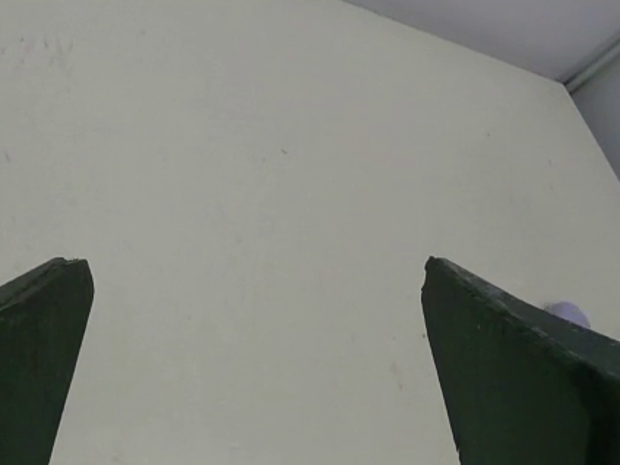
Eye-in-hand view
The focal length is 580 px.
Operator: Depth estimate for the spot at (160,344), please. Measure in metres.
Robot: 0.380 metres, roughly.
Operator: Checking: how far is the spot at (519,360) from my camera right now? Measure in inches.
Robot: It's 3.9 inches away.
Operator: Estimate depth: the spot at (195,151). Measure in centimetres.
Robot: 48.2 centimetres, roughly.
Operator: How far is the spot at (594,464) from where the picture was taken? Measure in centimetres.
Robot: I'd estimate 7.8 centimetres.
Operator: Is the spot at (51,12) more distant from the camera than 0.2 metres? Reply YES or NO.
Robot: YES
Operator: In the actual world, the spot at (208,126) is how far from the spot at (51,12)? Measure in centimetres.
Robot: The distance is about 17.0 centimetres.
